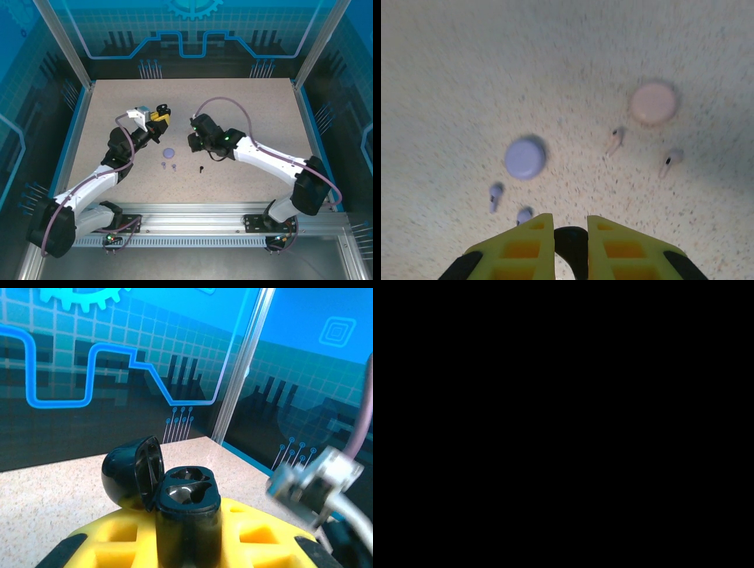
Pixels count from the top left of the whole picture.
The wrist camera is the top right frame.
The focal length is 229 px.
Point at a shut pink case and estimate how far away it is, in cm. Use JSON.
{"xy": [653, 103], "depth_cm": 24.6}
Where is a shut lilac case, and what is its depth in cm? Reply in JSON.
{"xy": [525, 157], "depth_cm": 26.6}
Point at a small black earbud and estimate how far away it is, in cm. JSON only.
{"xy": [571, 244], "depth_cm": 9.1}
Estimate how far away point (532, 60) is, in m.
0.319
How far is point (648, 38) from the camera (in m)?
0.286
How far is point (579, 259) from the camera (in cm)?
8.9
